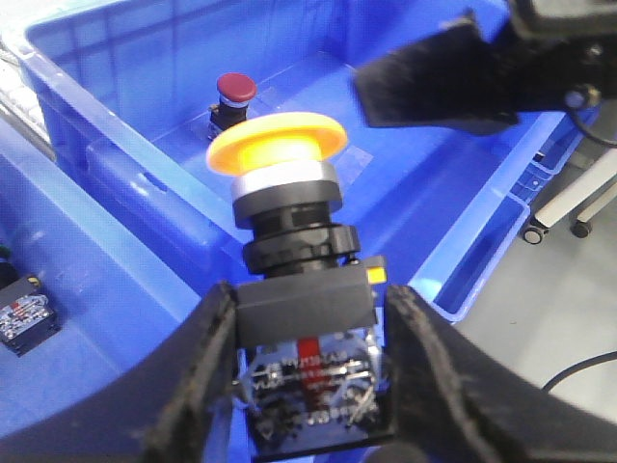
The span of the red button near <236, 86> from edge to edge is 0.04 metres.
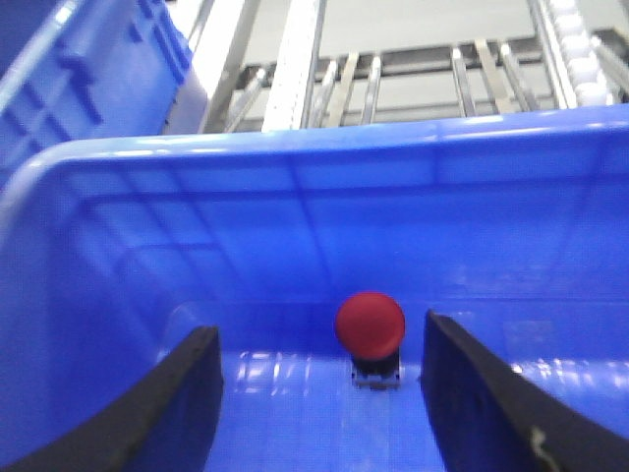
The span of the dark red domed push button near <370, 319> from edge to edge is 0.04 metres.
